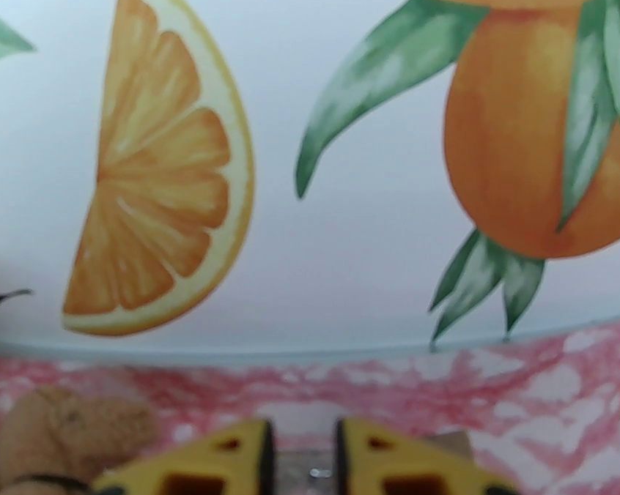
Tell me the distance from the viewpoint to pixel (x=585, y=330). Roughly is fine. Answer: Around 43 cm
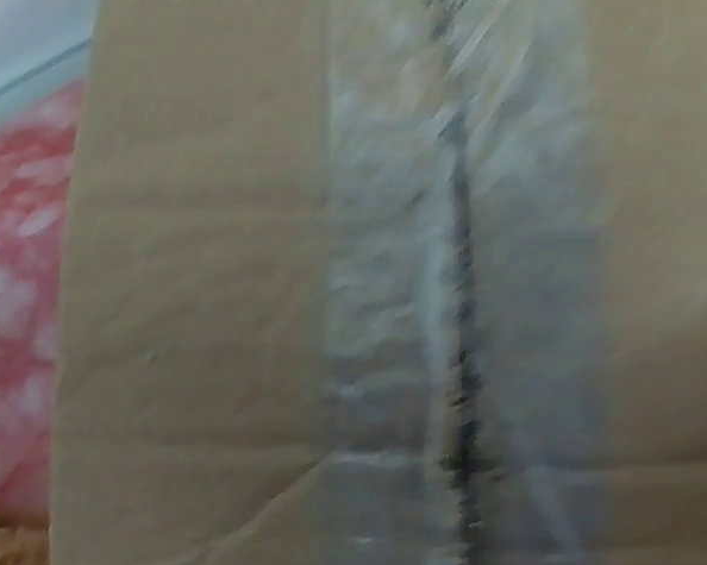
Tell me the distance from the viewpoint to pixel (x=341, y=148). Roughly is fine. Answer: Around 13 cm
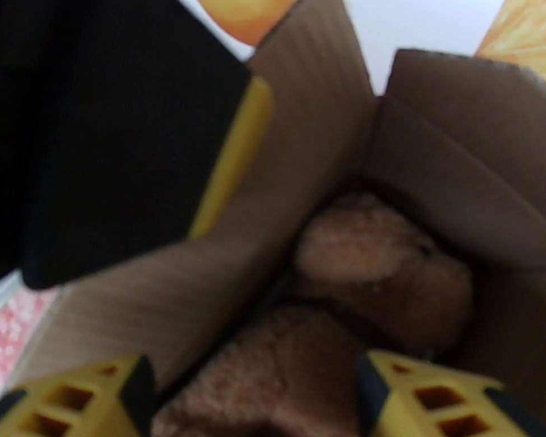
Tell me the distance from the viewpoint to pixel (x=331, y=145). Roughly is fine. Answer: Around 15 cm
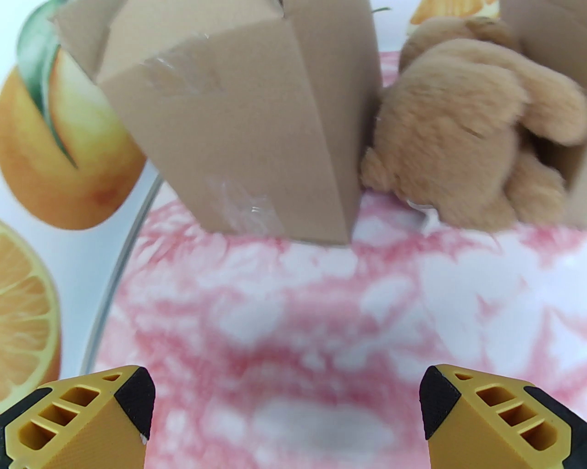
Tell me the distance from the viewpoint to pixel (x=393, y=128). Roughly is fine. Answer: Around 18 cm
